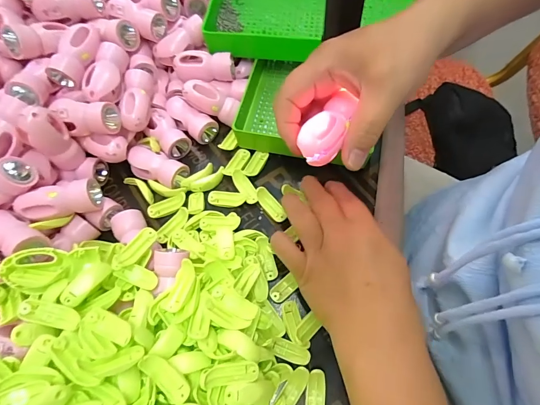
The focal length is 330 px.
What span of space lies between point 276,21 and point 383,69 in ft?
0.791

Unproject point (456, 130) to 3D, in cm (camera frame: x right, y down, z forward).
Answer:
(38.5, -14.8, 65.9)

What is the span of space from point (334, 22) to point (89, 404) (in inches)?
13.78

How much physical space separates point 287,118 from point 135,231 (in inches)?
7.10

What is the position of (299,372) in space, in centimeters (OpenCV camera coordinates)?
(2.5, 14.1, 26.5)

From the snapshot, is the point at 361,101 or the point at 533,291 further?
the point at 361,101

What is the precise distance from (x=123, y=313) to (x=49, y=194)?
12.4 centimetres

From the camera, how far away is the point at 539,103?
674mm

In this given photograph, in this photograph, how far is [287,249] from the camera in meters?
0.271

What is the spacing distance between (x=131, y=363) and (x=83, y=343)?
3.7 centimetres

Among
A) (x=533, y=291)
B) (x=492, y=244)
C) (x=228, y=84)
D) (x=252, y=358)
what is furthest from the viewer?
(x=228, y=84)

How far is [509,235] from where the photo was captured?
16.9cm

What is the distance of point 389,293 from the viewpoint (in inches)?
9.30

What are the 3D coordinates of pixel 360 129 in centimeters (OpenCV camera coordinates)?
(6.5, -5.2, 23.2)

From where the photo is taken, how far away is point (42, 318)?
0.242 metres

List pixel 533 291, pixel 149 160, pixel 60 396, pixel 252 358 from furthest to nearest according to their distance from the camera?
pixel 149 160 > pixel 252 358 > pixel 60 396 > pixel 533 291

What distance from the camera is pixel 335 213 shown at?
28.0 centimetres

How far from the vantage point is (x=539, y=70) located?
69.2cm

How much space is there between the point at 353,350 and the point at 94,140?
310mm

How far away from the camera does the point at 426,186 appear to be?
0.470m

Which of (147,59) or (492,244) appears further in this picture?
(147,59)

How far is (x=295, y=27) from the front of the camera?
40.3 centimetres
